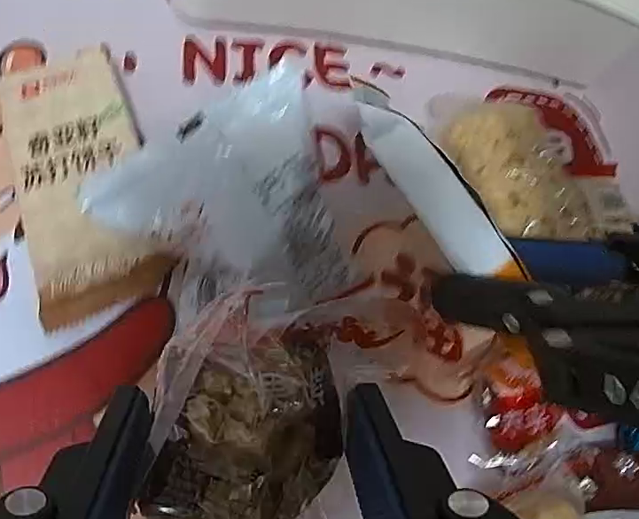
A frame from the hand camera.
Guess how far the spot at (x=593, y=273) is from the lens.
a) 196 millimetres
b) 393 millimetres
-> a
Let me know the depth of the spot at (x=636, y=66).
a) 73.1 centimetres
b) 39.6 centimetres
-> b
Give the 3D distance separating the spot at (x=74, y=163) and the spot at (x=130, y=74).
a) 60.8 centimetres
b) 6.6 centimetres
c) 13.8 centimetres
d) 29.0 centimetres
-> b
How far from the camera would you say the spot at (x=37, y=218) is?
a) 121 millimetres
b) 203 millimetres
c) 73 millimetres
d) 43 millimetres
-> b
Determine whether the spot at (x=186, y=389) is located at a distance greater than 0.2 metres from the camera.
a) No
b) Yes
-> a
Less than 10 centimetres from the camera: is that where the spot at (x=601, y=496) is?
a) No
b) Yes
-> a
